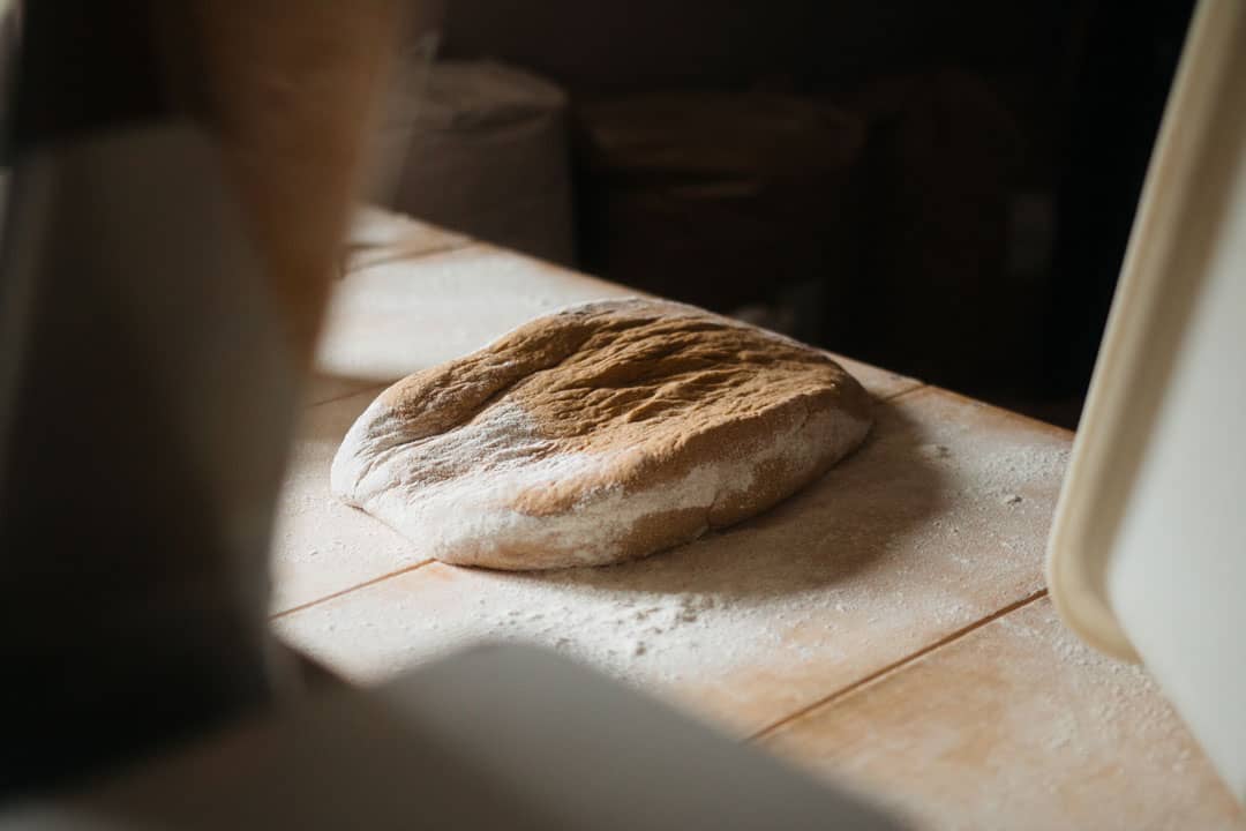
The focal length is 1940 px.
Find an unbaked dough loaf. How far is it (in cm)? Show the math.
Location: (597, 436)
Endpoints: (331, 477), (867, 395)
Span in pixels = √((867 − 331)² + (477 − 395)²) = 542 px
Physical span ≈ 34.0 cm
Distance from the camera = focal length × physical span / span in pixels = 1940 × 34.0 / 542 = 121.7 cm
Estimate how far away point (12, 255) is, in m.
0.71
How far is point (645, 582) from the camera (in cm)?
113.4
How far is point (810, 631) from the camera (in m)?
1.08
